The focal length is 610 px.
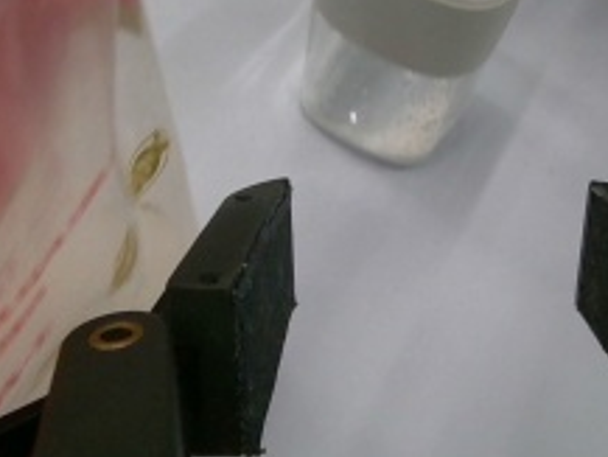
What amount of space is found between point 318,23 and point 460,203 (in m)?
0.105

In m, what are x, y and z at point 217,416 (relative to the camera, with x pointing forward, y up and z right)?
(0.080, -0.024, -0.011)

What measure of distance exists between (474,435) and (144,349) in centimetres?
19.6

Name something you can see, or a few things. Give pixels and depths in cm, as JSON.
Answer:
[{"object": "jar", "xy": [418, 15], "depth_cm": 20.1}]

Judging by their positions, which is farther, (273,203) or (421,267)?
(421,267)

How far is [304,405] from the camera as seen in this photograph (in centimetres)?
23.4

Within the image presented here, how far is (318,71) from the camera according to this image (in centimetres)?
26.0

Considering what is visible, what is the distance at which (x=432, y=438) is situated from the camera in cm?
23.2

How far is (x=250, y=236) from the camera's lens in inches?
3.52

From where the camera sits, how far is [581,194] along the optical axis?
28.6 cm

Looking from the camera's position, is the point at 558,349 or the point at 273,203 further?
the point at 558,349

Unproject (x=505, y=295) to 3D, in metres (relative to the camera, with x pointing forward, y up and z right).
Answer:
(0.260, -0.030, 0.089)

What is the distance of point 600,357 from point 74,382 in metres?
0.243

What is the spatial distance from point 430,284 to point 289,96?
113 mm

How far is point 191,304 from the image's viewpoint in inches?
3.03

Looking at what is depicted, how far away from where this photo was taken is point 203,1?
1.046ft

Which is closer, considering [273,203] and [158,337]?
[158,337]

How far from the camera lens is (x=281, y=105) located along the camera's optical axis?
29.4 centimetres
